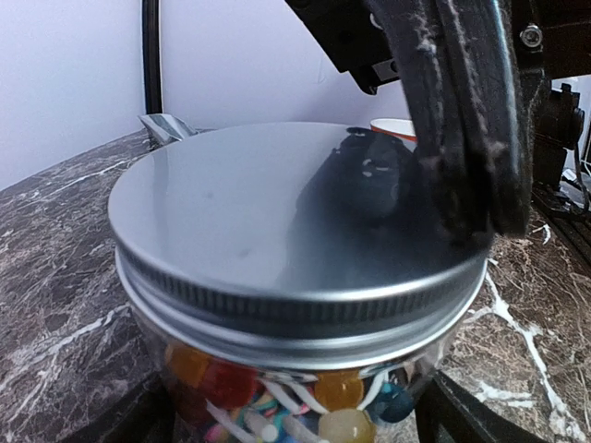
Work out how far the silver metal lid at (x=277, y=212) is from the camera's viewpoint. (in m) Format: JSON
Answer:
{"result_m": 0.058}
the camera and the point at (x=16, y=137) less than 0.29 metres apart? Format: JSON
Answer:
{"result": false}
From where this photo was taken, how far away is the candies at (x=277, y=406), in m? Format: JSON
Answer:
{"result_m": 0.055}
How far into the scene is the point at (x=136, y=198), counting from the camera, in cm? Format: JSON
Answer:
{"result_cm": 6.1}
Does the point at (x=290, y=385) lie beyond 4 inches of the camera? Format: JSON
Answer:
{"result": false}
